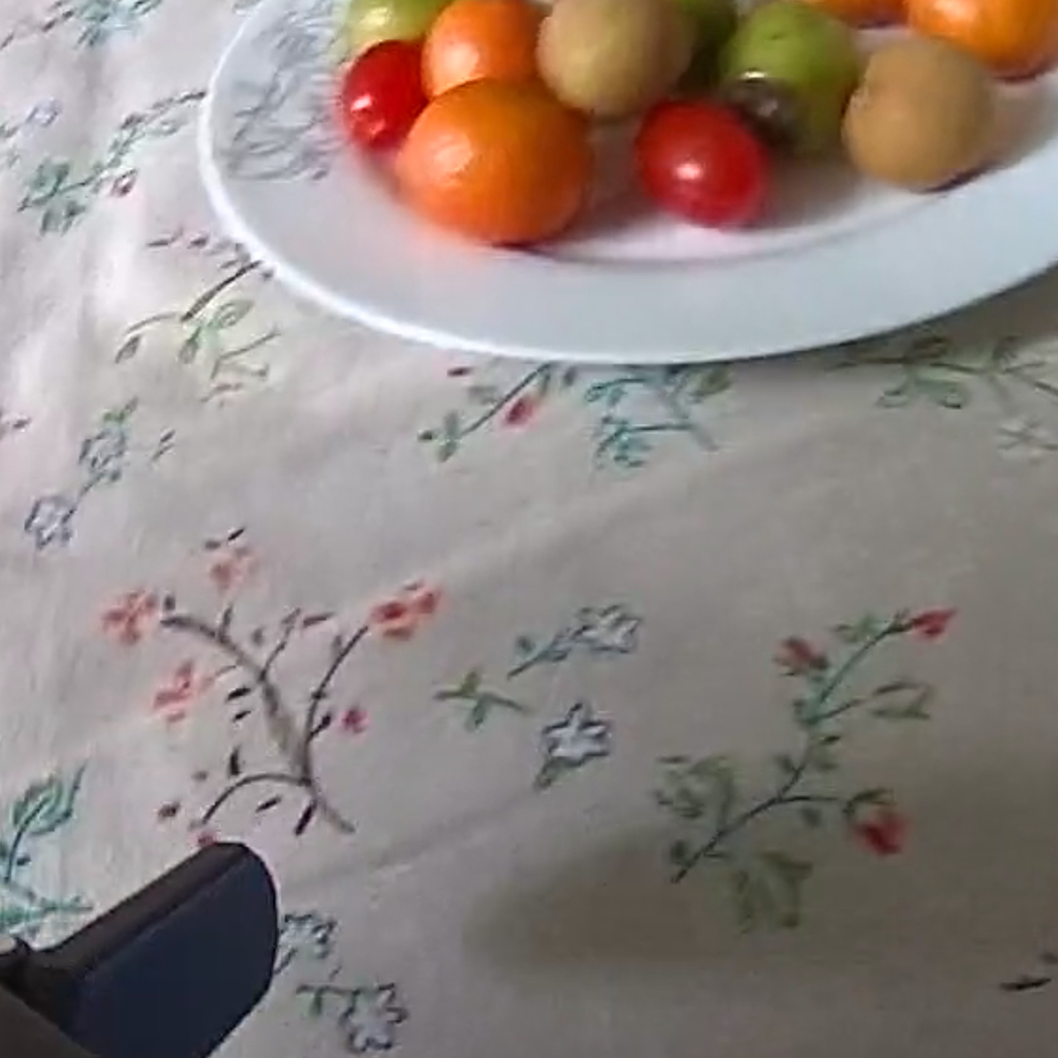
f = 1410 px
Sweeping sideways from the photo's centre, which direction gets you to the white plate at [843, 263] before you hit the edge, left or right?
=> right
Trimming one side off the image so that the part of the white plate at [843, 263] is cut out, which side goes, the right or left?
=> right
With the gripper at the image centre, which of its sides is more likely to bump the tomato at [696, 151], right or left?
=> right
